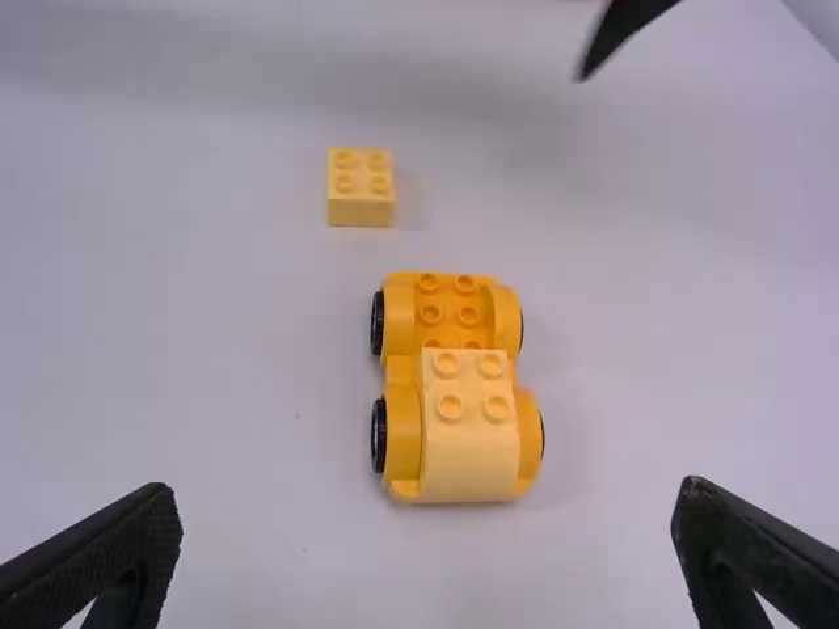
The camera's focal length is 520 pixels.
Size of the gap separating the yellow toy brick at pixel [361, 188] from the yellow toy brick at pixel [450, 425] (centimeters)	8.2 cm
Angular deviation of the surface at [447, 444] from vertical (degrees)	62°
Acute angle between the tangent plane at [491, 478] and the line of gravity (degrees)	33°
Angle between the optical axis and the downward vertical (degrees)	34°
